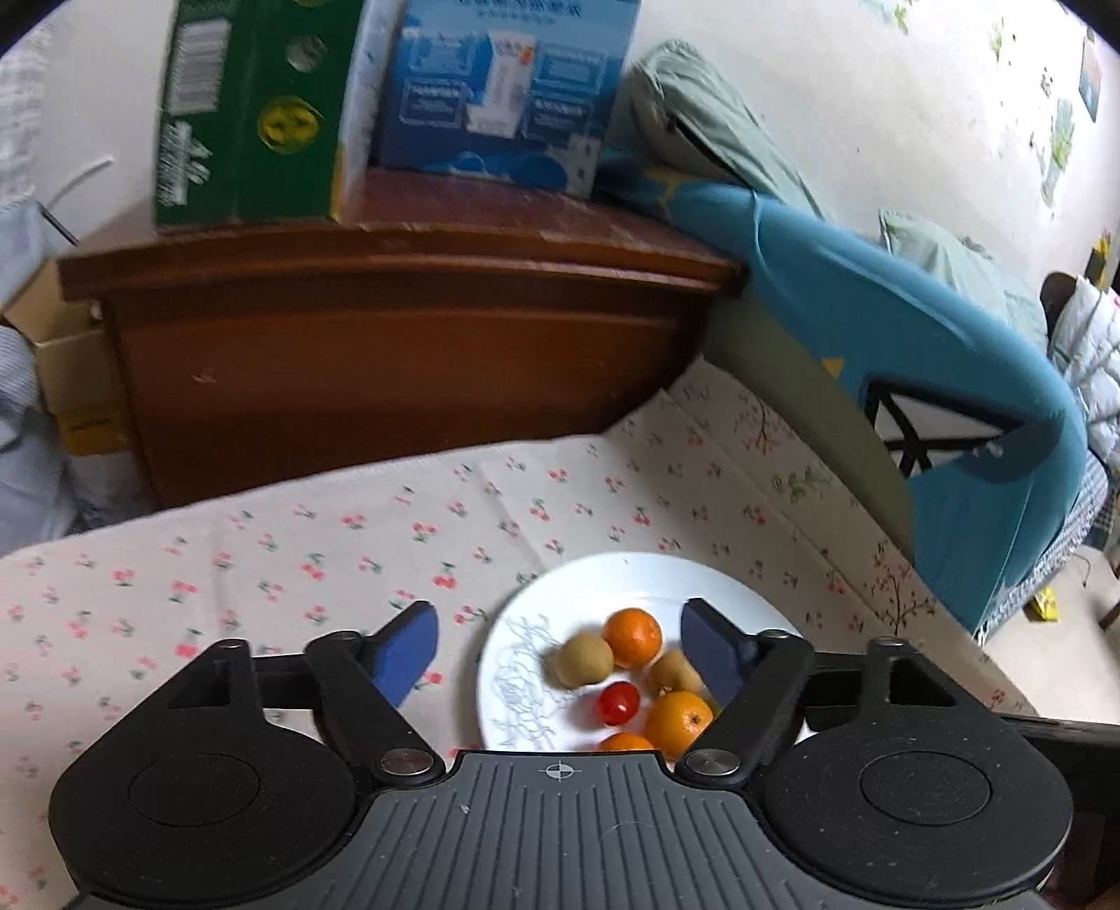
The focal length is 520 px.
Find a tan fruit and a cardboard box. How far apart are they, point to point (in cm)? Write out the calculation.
Tan fruit: pixel (585, 661), depth ≈ 24.5 cm
Cardboard box: pixel (499, 89), depth ≈ 41.6 cm
Gap in the image plane ≈ 49.0 cm
Depth gap = 41.6 - 24.5 = 17.1 cm
Distance = √(gap in the image plane² + depth gap²) = √(49.0² + 17.1²) = 51.9 cm
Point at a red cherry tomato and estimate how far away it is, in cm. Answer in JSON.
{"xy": [620, 699], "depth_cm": 23.7}
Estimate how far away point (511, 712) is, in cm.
22.9
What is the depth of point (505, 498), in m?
0.356
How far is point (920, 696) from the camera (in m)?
0.069
